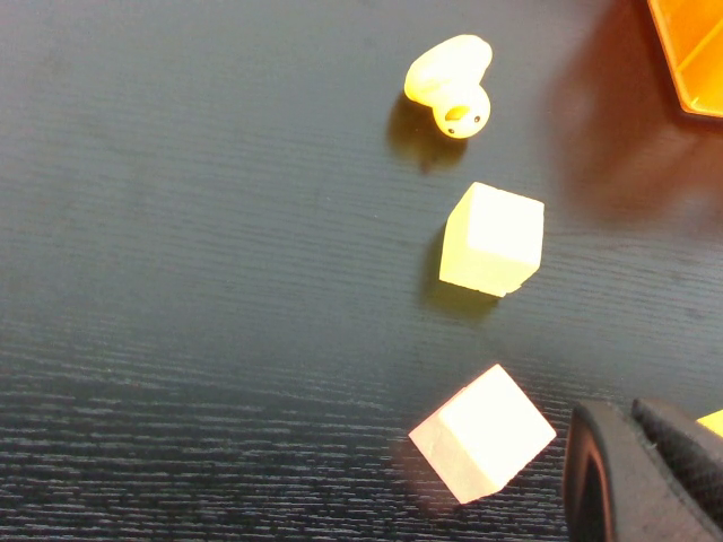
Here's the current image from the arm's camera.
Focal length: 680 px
Point (642,486) or point (98,142): which one is farther away from the camera?
Point (98,142).

What's the camera's distance to point (84,484) in cm?
26.1 centimeters.

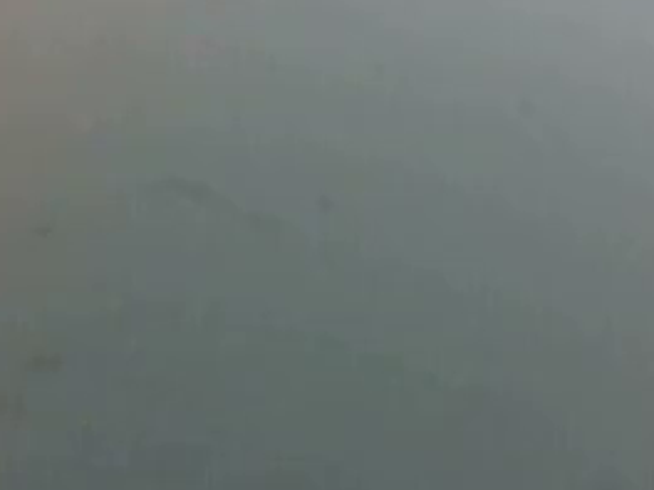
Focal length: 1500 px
Point (261,23) or point (271,473): which one is farther away from the camera?
Point (261,23).

What's the camera's distance to point (486,112) in cm?
42.4 centimeters.

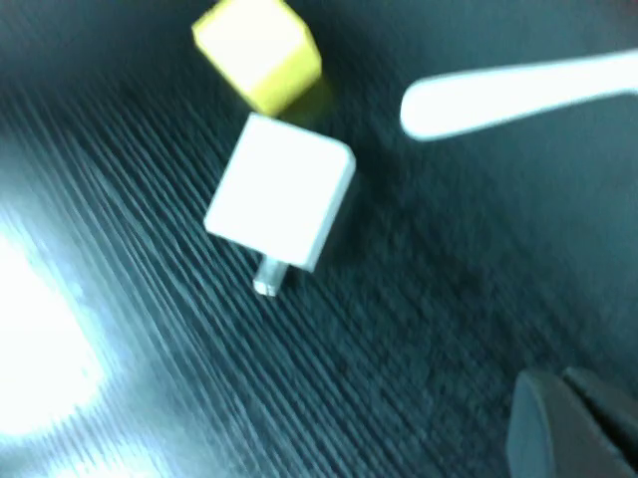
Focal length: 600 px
Point (560,429) or point (108,78): which one is farther away from the camera?
Point (108,78).

What's the camera's distance to point (355,51) in cm?
27.2 centimeters.

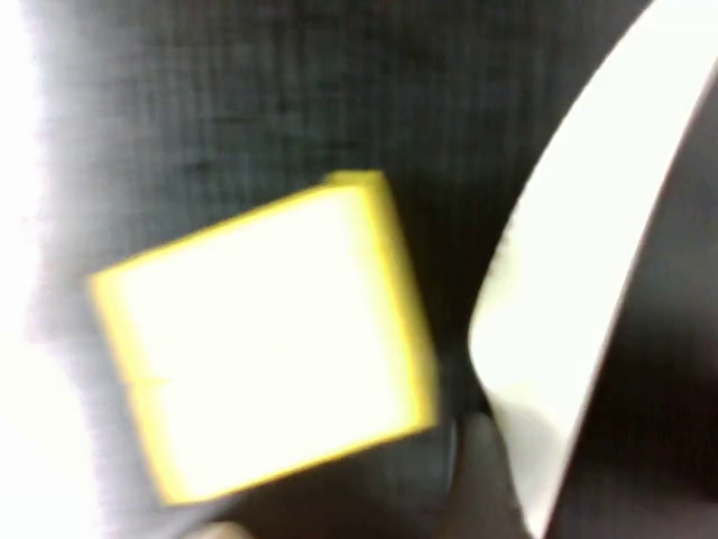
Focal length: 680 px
Point (258,239) or point (532,60): which one is farther away from the camera?
Point (532,60).

What's the camera's distance to point (127,383) in cm?
13.2 centimeters.

